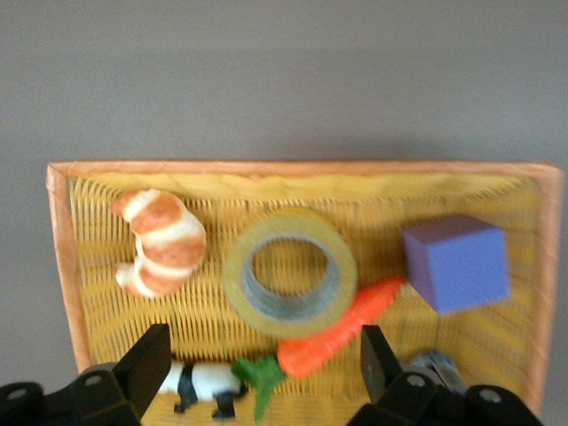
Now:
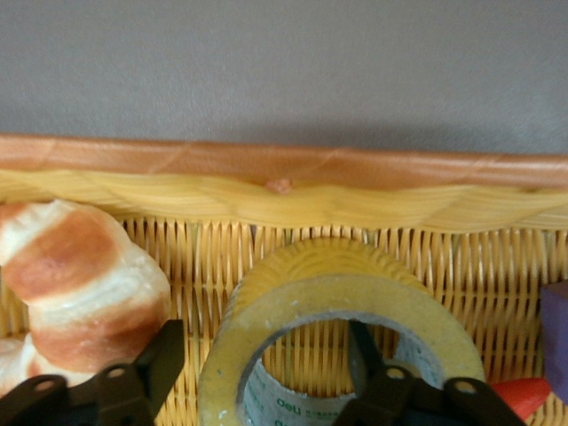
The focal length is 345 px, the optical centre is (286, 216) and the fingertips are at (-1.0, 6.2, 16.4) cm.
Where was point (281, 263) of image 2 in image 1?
[260, 216]
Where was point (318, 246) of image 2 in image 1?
[281, 210]
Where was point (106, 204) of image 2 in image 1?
[174, 190]
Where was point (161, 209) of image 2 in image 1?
[199, 192]
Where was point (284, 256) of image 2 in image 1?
[263, 215]
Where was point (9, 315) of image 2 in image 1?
[126, 250]
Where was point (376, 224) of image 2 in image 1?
[309, 197]
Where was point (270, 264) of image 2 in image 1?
[256, 220]
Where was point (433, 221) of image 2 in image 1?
[337, 194]
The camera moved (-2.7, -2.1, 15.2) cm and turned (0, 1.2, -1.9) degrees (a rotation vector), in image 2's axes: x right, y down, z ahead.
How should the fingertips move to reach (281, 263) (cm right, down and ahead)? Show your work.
Match in image 1: (260, 216)
Lens distortion: small
Without the rotation = (260, 216) rotated by (0, -1.2, 1.9) degrees = (253, 215)
Shift in y = 215 − 263 = -48 px
Pixels from centre = 215 − 216 = -1 px
Depth = (focal length × move down − pixels from centre × move ahead) / shift = (345 × (-2.1) − (-1) × 15.2) / (-48) = (-724.5 − (-15.2)) / (-48) = -709.3 / (-48) = 14.8 cm
Right of the camera = (x − centre x) × depth / focal length = (281 − 286) × 14.8 / 345 = -0.2 cm
Down from the camera = (y − centre y) × depth / focal length = (263 − 216) × 14.8 / 345 = 2.0 cm
Offset = (right, down, depth) − fingertips = (-0.2, 2.0, 14.8) − (-1.0, 6.2, 16.4) = (0.8, -4.2, -1.6) cm
Between the fingers? no
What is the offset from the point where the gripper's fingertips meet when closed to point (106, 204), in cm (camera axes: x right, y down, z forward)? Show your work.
Match in image 1: (174, 190)
Lens distortion: small
Without the rotation = (174, 190) rotated by (0, -1.2, 1.9) degrees = (167, 186)
Shift in x = 167 − 106 = 61 px
Pixels from centre = 167 − 286 = -119 px
Depth = (focal length × move right − pixels from centre × move ahead) / shift = (345 × (-2.7) − (-119) × 15.2) / 61 = (-931.5 − (-1808.8)) / 61 = 877.3 / 61 = 14.4 cm
Right of the camera = (x − centre x) × depth / focal length = (106 − 286) × 14.4 / 345 = -7.5 cm
Down from the camera = (y − centre y) × depth / focal length = (204 − 216) × 14.4 / 345 = -0.5 cm
Offset = (right, down, depth) − fingertips = (-7.5, -0.5, 14.4) − (-1.0, 6.2, 16.4) = (-6.5, -6.7, -2.0) cm
Between the fingers? no
